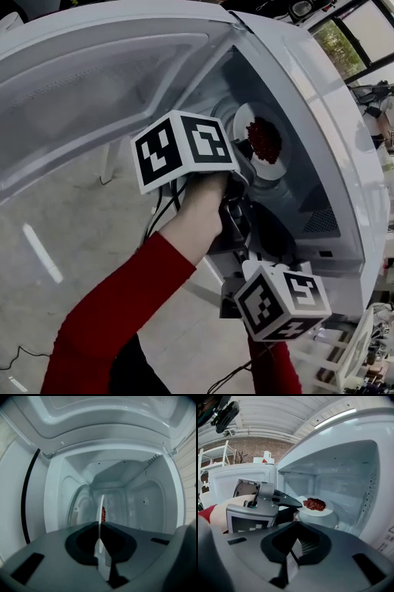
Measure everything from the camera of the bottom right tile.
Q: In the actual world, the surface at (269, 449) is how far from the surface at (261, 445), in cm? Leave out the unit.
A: 28.2
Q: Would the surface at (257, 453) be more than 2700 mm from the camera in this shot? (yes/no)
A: No.
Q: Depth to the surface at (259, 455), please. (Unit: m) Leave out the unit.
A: 1.389
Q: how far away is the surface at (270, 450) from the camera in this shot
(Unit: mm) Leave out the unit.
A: 1503
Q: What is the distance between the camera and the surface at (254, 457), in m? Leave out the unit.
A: 0.961
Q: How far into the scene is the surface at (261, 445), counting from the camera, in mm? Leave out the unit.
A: 1327
